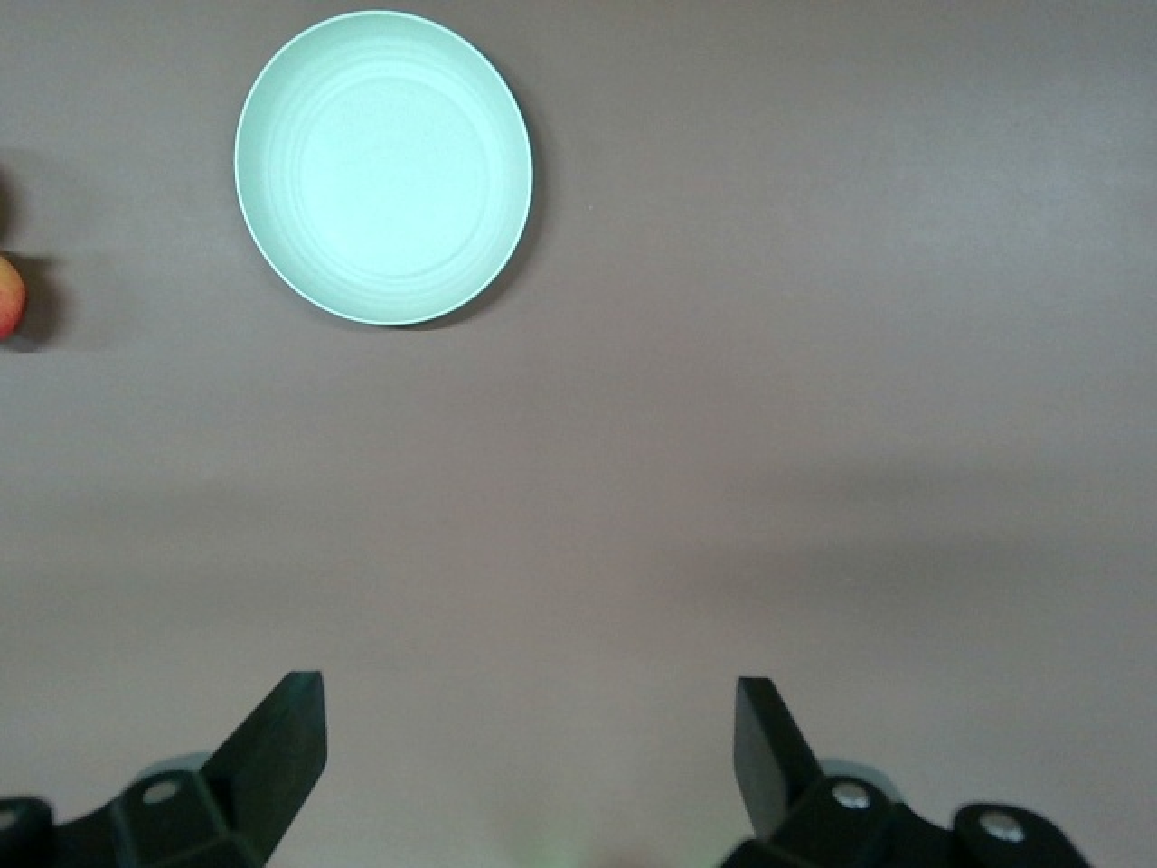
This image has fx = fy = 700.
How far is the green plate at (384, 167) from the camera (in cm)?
53.4
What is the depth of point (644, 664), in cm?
62.3
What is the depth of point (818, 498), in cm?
59.3
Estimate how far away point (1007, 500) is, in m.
0.590
